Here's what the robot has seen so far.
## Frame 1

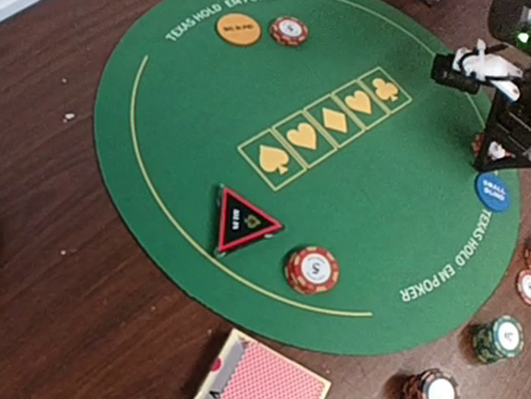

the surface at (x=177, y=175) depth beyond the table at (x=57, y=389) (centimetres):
10.7
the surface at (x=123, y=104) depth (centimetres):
46.5
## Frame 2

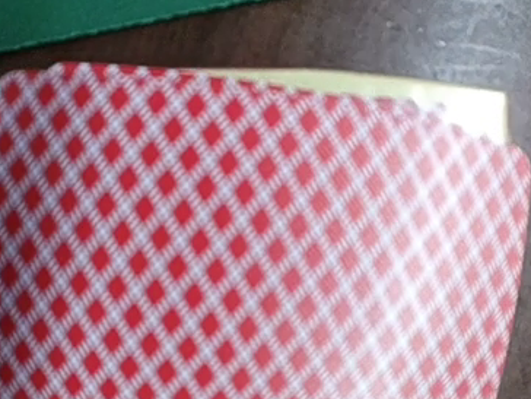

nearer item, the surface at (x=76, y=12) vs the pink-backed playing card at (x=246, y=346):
pink-backed playing card at (x=246, y=346)
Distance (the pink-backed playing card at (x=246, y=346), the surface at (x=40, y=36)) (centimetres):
6.5
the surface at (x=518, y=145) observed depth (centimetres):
9.5
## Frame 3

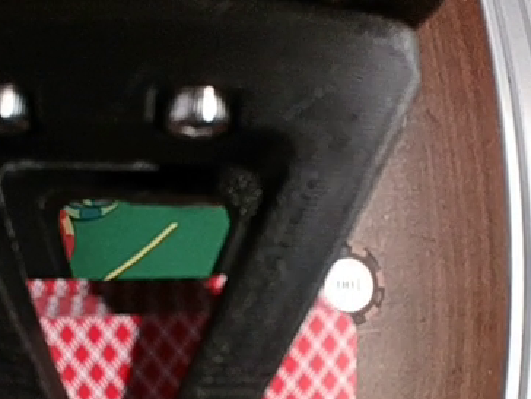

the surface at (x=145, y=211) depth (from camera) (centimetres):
22.5
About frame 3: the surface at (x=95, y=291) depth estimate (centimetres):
6.8
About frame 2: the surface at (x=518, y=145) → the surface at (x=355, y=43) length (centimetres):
4.0
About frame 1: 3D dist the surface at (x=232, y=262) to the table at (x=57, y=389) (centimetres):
18.0
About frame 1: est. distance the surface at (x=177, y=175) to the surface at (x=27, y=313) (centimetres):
18.1
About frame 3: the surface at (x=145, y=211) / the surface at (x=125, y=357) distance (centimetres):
16.9
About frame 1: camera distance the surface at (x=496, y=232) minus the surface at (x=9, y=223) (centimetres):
11.9
